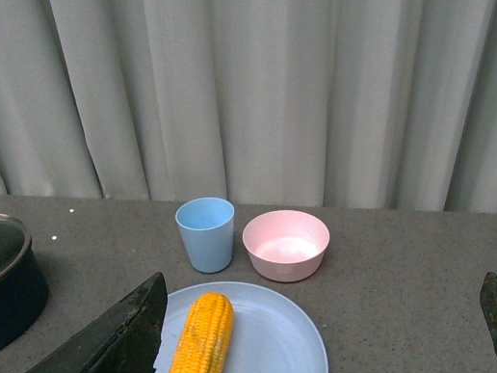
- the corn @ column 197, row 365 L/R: left
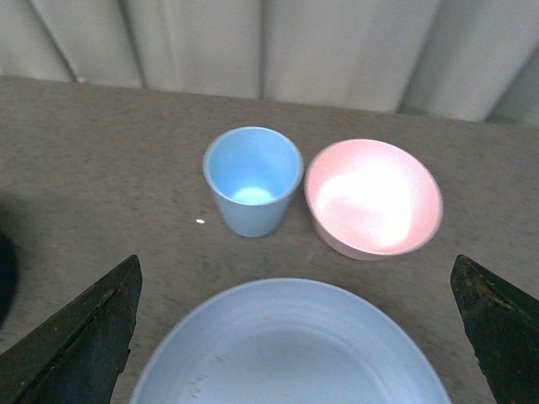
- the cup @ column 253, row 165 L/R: left
